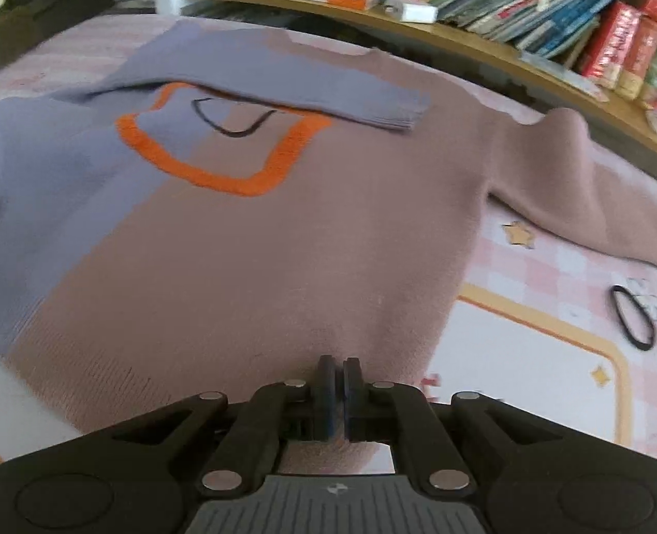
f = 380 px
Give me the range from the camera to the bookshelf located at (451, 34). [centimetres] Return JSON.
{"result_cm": 41.0}
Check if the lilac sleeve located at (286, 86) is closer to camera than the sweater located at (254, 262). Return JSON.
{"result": false}
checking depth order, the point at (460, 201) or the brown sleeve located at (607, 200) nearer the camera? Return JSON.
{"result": "point at (460, 201)"}
